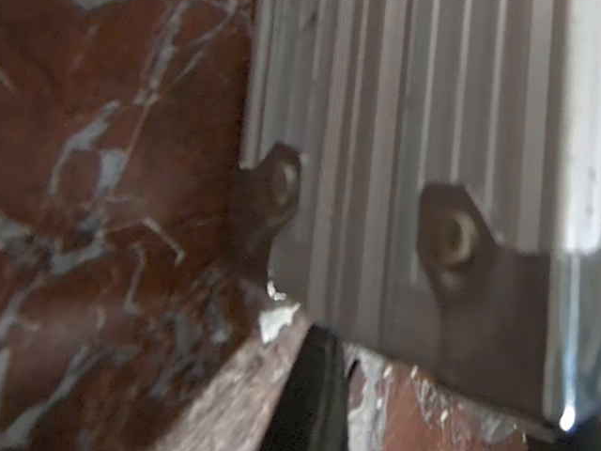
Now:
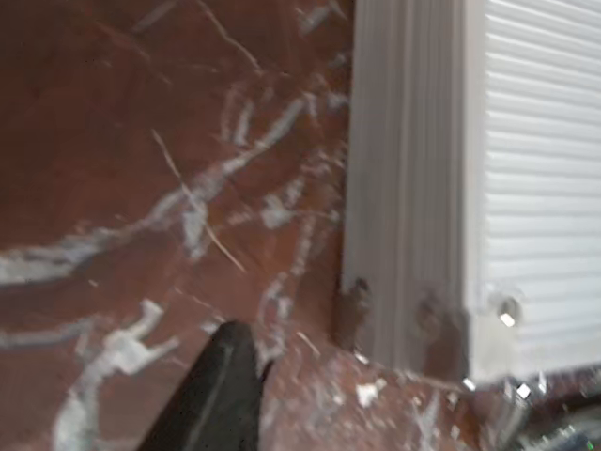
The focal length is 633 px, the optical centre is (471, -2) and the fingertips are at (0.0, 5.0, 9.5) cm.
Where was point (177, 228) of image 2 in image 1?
out of view
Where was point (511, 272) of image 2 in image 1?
out of view
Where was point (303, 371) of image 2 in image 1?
[148, 290]
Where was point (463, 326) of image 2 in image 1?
[555, 290]
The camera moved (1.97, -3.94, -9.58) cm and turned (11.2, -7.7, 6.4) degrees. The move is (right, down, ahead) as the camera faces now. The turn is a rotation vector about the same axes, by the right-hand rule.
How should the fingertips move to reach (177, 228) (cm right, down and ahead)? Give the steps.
Match in image 1: out of view, so can't triangulate
Depth by eye ≈ 17.0 cm
Right of the camera ≈ -7.9 cm
Down from the camera ≈ 5.8 cm
From the fingertips = (right, down, depth) - fingertips = (-7.9, 5.8, 17.0) - (0.0, 5.0, 9.5) = (-7.9, 0.8, 7.5) cm
Would closing now pinch that exact spot? no
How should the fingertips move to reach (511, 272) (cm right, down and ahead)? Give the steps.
Match in image 1: out of view, so can't triangulate
Depth by eye ≈ 16.1 cm
Right of the camera ≈ 1.0 cm
Down from the camera ≈ 6.5 cm
From the fingertips = (right, down, depth) - fingertips = (1.0, 6.5, 16.1) - (0.0, 5.0, 9.5) = (1.0, 1.5, 6.6) cm
Would closing now pinch that exact spot? no
